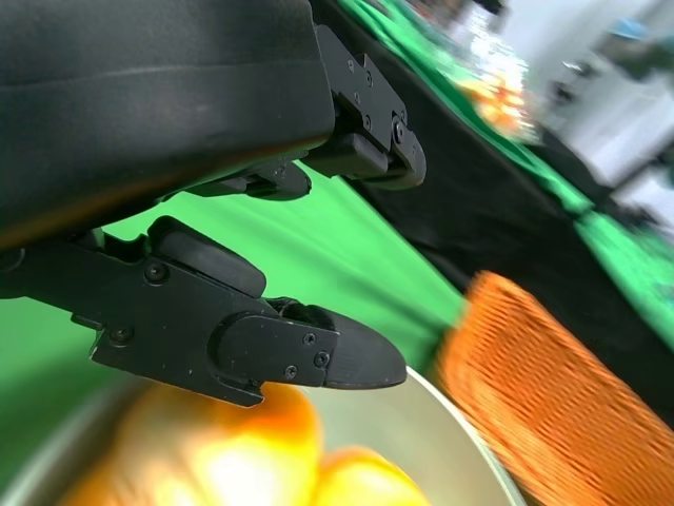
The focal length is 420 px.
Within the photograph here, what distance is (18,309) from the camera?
0.694 feet

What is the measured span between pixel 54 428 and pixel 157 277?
0.17 meters

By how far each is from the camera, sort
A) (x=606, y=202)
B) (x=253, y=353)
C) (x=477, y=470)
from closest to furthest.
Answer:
(x=253, y=353) → (x=477, y=470) → (x=606, y=202)

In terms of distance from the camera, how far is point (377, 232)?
0.47 meters

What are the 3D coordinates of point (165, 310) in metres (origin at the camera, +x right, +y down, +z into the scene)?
(-0.032, 0.010, 0.074)

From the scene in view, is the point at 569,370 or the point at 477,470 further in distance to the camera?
the point at 569,370

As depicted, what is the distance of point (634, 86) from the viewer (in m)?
1.48

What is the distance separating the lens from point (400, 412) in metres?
0.18

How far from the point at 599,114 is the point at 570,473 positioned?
158.8 centimetres

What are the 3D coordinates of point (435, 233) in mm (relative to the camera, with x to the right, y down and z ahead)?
(192, -43, 873)

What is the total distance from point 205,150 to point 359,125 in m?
0.06

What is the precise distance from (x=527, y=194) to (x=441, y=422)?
710 millimetres

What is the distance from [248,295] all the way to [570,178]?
107.4 centimetres

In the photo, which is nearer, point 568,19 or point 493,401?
point 493,401

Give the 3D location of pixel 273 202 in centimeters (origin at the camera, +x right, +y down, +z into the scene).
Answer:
(-6.7, -4.8, 39.3)

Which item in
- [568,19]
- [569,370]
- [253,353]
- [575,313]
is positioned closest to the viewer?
[253,353]

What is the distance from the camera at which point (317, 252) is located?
1.251 ft

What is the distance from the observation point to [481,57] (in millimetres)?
775

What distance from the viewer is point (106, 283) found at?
67 millimetres

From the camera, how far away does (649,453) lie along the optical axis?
0.37 metres

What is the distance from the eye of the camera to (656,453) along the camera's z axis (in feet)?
1.22

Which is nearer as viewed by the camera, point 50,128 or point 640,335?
point 50,128

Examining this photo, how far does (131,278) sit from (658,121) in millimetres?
1933
